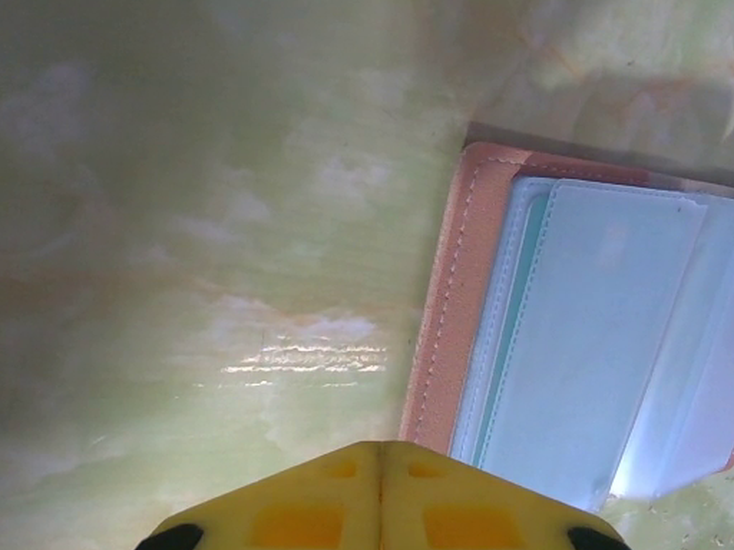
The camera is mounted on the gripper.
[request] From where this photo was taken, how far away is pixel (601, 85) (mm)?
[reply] 127 mm
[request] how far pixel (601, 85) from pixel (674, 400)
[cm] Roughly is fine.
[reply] 10 cm
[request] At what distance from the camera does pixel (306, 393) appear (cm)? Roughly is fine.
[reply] 12 cm
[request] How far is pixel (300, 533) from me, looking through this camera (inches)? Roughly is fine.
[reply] 3 in
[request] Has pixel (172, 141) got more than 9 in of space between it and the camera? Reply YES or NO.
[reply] NO
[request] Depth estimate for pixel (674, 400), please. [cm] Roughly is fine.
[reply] 17 cm
